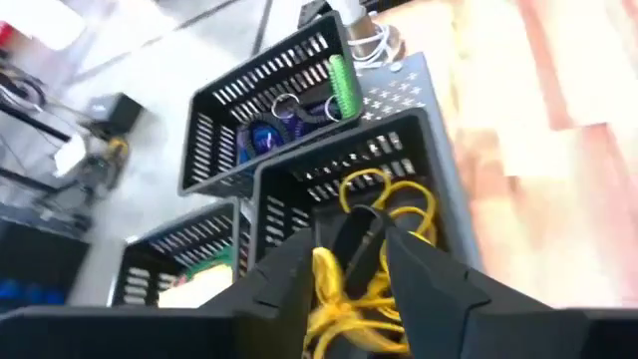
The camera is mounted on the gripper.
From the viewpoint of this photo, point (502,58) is 37.6 centimeters away.
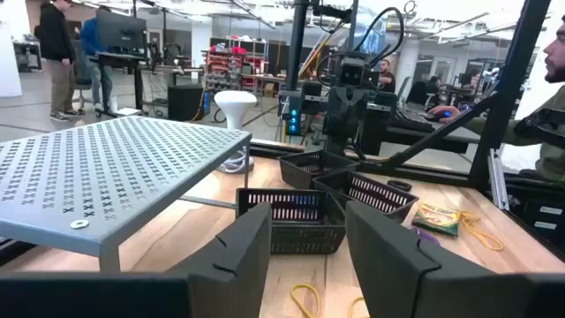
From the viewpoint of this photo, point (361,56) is 57.1 centimeters away.
